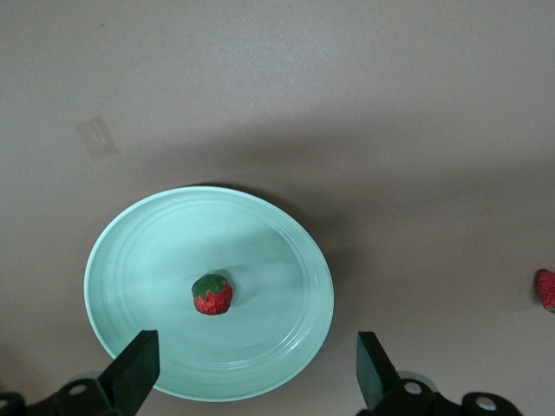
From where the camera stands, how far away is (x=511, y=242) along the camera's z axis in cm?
28.3

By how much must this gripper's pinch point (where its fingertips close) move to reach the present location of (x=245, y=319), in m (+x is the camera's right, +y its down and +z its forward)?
(-0.020, 0.033, 0.133)

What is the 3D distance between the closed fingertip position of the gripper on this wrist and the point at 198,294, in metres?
0.11

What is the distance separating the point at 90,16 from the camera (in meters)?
0.23

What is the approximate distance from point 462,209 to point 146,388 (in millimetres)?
257

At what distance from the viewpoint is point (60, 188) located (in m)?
0.26

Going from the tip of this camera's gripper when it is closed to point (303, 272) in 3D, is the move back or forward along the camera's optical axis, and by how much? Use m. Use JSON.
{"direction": "forward", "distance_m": 0.116}

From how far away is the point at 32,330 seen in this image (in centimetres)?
30.2

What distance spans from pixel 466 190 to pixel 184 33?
0.24 metres

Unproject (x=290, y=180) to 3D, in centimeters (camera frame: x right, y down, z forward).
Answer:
(0.8, -2.4, 26.5)

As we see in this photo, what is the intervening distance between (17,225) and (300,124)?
243 mm

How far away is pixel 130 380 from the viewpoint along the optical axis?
12.2 cm

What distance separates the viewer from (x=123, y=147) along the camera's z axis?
25.5 centimetres

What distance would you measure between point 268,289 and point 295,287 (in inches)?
0.91

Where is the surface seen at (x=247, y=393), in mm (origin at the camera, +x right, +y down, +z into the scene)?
(-29, 162, 296)

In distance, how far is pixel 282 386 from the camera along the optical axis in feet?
1.06

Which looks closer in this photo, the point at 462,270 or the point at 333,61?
the point at 333,61

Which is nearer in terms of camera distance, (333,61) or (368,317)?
(333,61)

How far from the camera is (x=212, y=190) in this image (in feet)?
0.78

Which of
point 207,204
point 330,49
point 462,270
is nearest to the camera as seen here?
point 330,49

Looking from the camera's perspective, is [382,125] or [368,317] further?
[368,317]

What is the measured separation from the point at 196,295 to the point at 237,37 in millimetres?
193

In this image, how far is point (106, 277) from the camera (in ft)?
0.89

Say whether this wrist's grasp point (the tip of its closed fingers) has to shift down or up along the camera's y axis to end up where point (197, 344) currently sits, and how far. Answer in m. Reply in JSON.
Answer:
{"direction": "down", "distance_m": 0.058}

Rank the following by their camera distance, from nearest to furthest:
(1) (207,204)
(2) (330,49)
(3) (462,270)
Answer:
1. (2) (330,49)
2. (1) (207,204)
3. (3) (462,270)

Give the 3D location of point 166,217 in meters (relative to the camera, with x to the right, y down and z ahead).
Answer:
(-0.091, 0.005, 0.267)

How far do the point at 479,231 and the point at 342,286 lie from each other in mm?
123
